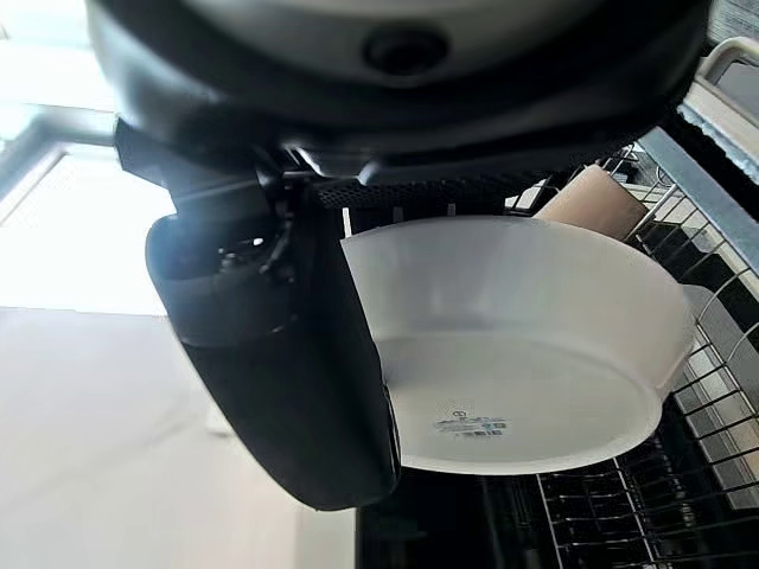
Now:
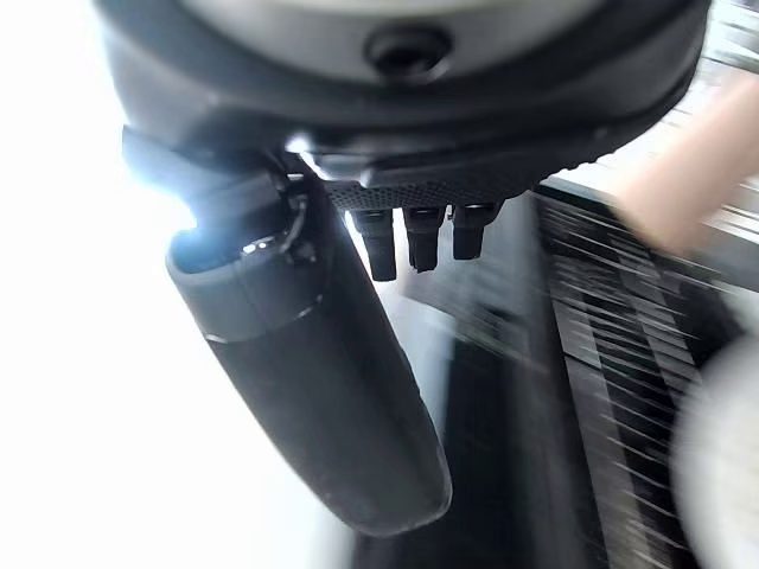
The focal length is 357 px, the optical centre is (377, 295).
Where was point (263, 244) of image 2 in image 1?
moved
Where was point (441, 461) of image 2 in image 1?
on the gripper
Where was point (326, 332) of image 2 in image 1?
on the gripper
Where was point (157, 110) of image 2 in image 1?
on the gripper
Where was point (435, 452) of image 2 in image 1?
on the gripper
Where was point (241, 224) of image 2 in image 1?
moved
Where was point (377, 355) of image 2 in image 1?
on the gripper
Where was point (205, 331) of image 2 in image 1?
on the gripper
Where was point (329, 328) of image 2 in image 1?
on the gripper
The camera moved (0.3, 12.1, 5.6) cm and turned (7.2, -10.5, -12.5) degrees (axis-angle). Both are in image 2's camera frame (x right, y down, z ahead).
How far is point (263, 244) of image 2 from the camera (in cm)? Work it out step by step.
Match in image 1: it moved, so can't triangulate
Depth: about 5.8 cm
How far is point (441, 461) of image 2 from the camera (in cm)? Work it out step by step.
Match in image 1: it moves with the camera, so can't triangulate
Depth: about 9.8 cm
